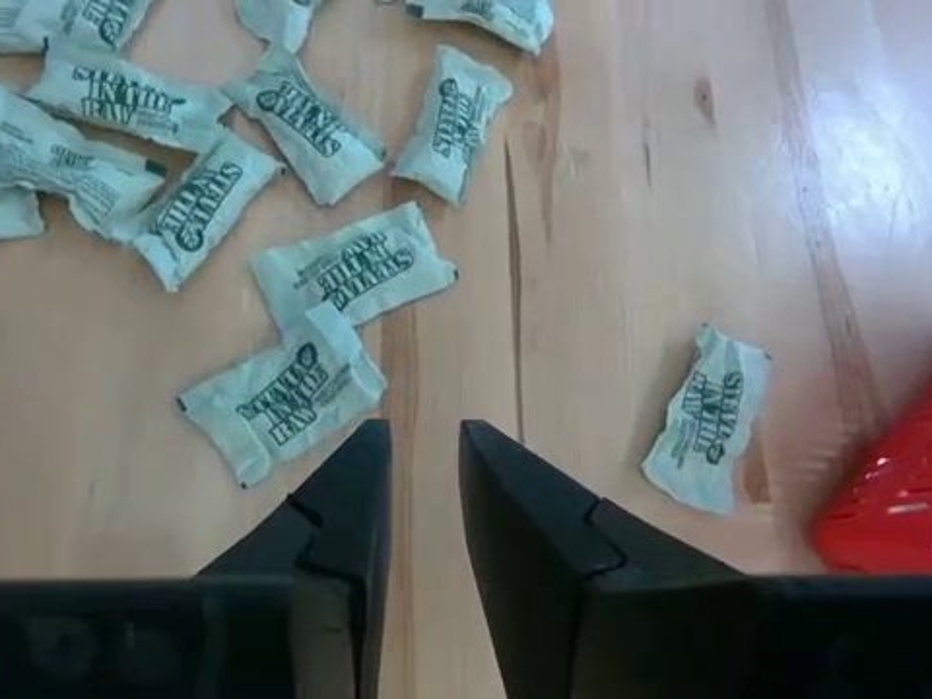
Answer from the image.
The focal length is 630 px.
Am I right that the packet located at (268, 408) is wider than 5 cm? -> No.
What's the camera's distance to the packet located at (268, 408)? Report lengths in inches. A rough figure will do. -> Roughly 7 in.
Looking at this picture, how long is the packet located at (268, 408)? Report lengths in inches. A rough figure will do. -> 2 in end to end.
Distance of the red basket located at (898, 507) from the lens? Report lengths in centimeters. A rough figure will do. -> 17 cm or so.
